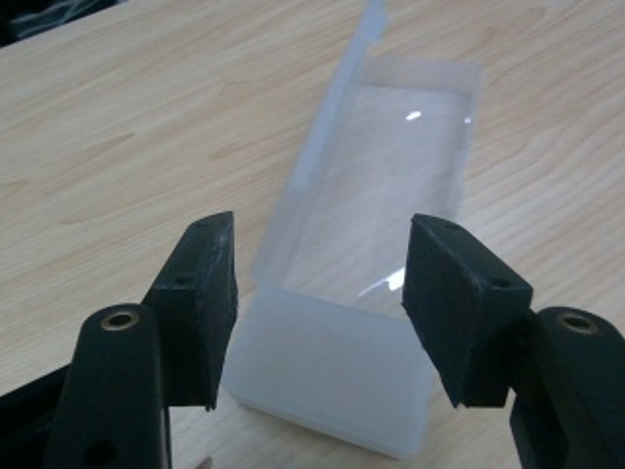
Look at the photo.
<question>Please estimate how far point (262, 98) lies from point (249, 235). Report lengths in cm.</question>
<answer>11.1cm</answer>
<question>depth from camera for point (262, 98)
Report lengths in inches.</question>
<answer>11.1in</answer>
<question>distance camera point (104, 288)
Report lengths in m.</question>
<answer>0.206m</answer>
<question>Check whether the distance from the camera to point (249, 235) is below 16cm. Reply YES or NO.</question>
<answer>NO</answer>
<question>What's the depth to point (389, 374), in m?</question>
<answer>0.172m</answer>
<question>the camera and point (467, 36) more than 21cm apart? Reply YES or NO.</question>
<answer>YES</answer>
